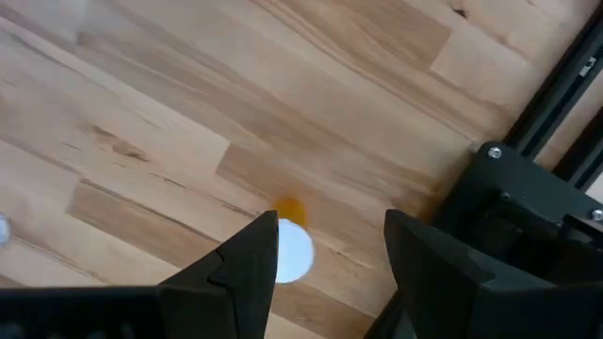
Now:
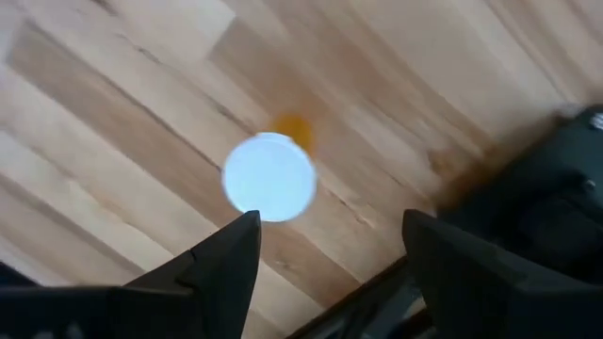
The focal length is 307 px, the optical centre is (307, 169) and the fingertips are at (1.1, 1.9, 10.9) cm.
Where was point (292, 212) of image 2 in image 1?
[302, 269]
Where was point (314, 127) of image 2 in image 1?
[304, 203]
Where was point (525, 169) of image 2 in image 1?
[462, 192]
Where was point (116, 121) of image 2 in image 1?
[153, 235]
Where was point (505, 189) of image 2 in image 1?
[453, 212]
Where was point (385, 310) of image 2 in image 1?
[397, 336]
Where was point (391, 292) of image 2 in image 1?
[399, 318]
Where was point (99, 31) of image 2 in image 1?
[136, 174]
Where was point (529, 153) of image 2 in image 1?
[461, 180]
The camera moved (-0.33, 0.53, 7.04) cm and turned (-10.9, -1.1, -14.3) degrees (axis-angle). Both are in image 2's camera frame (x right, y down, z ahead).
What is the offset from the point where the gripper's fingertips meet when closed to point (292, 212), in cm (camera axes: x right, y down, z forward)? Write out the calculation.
In image 1: (302, 269)
Lens distortion: small
Corrected for the turn = (302, 269) rotated by (10.9, 1.1, 14.3) degrees = (291, 205)
Shift in y = 205 − 212 = -7 px, too small to triangulate
Depth ≈ 15.4 cm
Right of the camera = (x − centre x) × depth ÷ focal length = (292 − 307) × 15.4 ÷ 307 = -0.8 cm
Down from the camera = (y − centre y) × depth ÷ focal length = (212 − 169) × 15.4 ÷ 307 = 2.2 cm
Offset = (right, down, depth) − fingertips = (-0.8, 2.2, 15.4) − (1.1, 1.9, 10.9) = (-1.9, 0.3, 4.5) cm
Would the fingertips close on that exact spot? no
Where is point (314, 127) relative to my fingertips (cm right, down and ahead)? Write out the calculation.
In image 1: (304, 203)
Lens distortion: small
Corrected for the turn = (304, 203) rotated by (10.9, 1.1, 14.3) degrees = (309, 144)
Shift in y = 144 − 127 = 17 px
Pixels from centre = 144 − 169 = -25 px
Depth = (focal length × move down − pixels from centre × move ahead) ÷ shift = (307 × 0.53 − (-25) × 7.04) ÷ 17 = (162.71 − (-176)) ÷ 17 = 338.71 ÷ 17 = 19.9 cm
Right of the camera = (x − centre x) × depth ÷ focal length = (314 − 307) × 19.9 ÷ 307 = 0.5 cm
Down from the camera = (y − centre y) × depth ÷ focal length = (127 − 169) × 19.9 ÷ 307 = -2.7 cm
Offset = (right, down, depth) − fingertips = (0.5, -2.7, 19.9) − (1.1, 1.9, 10.9) = (-0.6, -4.6, 9.0) cm
Would the fingertips close on that exact spot? no
